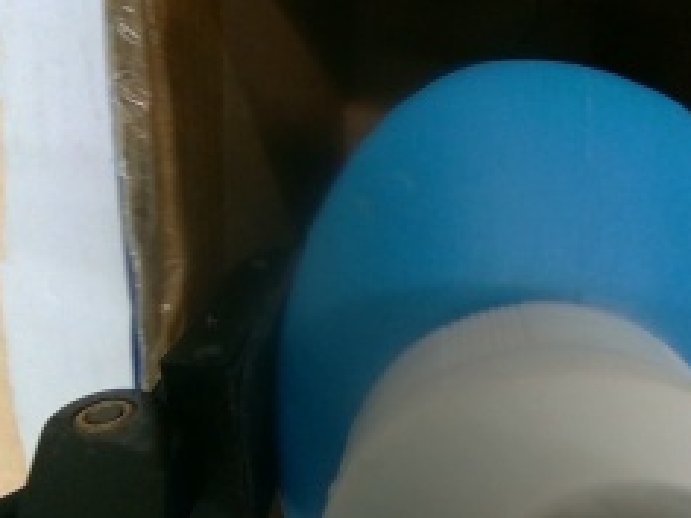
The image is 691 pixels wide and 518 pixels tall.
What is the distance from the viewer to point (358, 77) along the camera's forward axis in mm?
235

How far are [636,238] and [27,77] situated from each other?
0.862 ft

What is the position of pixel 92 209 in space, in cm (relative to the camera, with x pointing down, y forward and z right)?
(-2.1, 27.5, -10.3)

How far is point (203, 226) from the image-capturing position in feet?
0.28

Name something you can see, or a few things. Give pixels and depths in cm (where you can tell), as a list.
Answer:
- white cap (560,469)
- blue bottle (531,206): 6.7 cm

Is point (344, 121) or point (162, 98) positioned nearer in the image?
point (162, 98)

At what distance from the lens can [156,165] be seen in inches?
3.43

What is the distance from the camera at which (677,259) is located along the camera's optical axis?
0.07 metres

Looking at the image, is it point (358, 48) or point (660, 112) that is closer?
point (660, 112)

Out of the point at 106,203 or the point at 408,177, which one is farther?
the point at 106,203

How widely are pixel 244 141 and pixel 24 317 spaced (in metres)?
0.24

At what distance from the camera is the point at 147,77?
0.08 meters

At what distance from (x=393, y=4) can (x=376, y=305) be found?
0.18 metres

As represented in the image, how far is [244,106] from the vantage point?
101 millimetres

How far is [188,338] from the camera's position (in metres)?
0.07

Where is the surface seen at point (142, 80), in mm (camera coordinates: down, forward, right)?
(-22, 82, -25)

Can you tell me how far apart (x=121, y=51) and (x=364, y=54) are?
0.16 m

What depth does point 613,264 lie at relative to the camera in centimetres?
6.6
